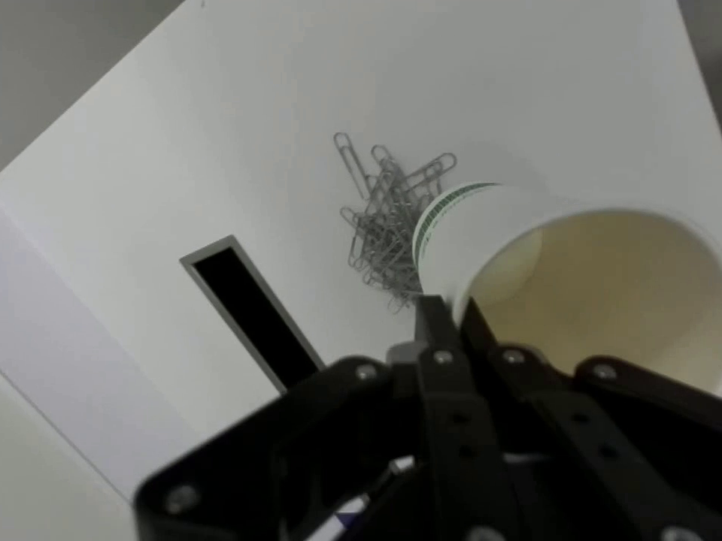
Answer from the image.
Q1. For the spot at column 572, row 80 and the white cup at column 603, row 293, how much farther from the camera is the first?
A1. 75 mm

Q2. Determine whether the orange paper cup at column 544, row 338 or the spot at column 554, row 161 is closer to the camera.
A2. not found

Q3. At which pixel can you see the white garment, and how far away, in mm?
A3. no white garment in view

